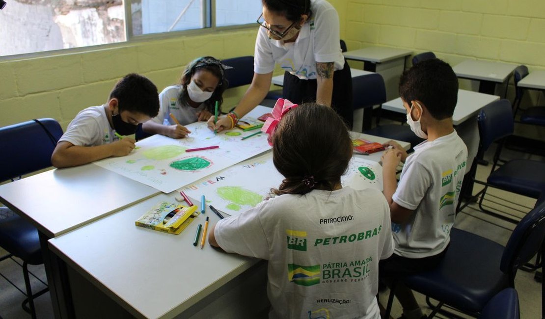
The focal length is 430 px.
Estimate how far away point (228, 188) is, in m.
1.50
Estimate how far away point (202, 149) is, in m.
1.83
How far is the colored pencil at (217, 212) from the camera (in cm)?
133.9
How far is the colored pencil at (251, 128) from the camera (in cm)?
211.9
